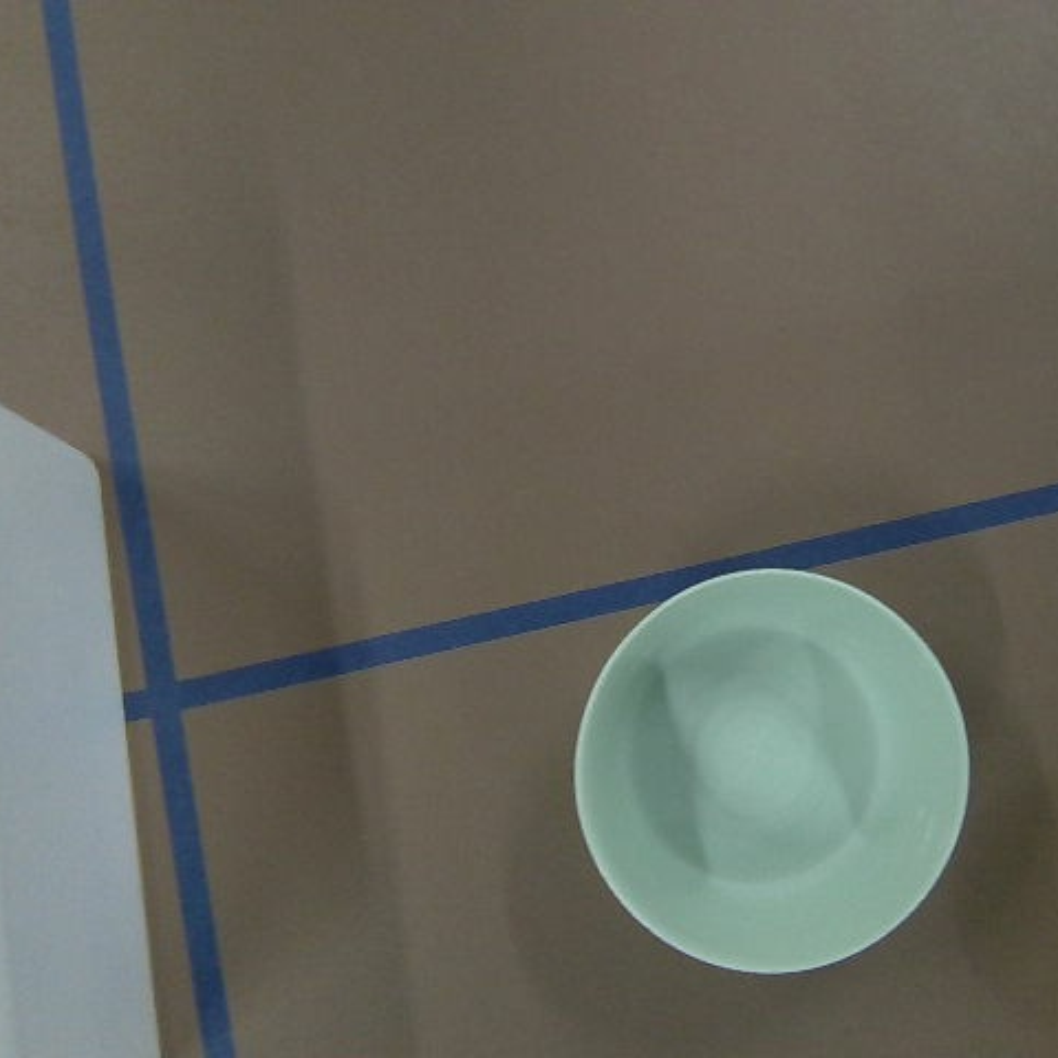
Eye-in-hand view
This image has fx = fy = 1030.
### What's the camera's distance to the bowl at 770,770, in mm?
348 millimeters

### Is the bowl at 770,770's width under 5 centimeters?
no

